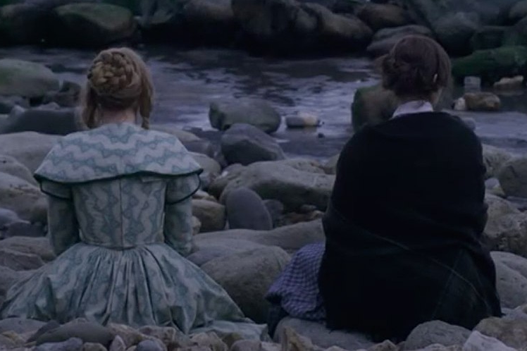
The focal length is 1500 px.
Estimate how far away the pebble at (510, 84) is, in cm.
1491.4
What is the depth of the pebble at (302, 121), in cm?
1298.4
